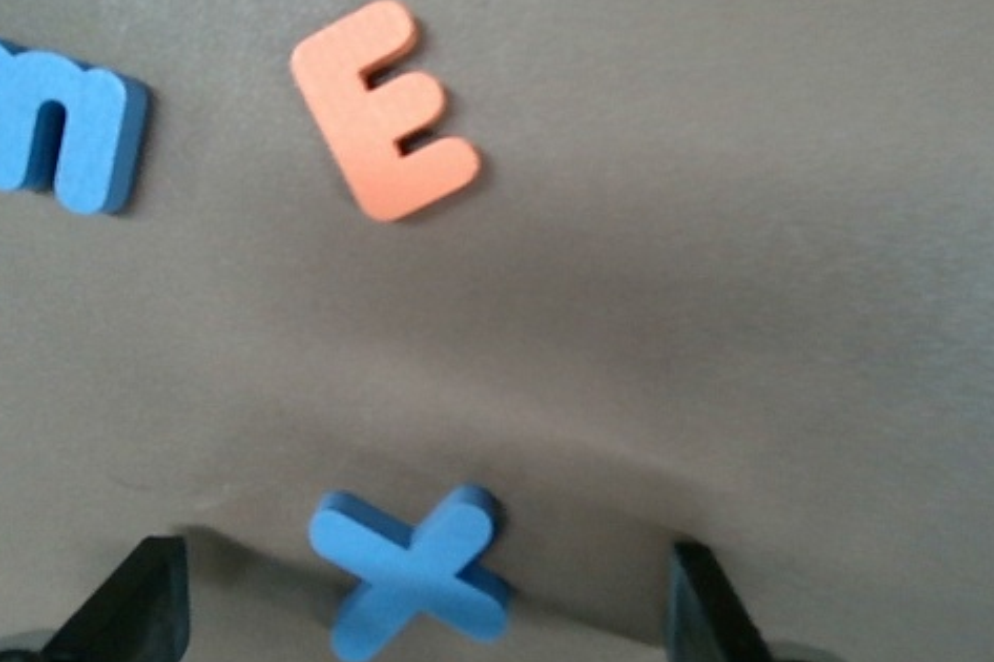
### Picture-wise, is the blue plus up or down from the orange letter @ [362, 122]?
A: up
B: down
B

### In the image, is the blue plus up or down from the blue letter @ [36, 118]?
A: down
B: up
A

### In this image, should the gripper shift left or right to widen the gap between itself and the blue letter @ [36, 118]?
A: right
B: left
A

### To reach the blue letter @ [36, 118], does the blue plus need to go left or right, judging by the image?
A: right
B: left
B

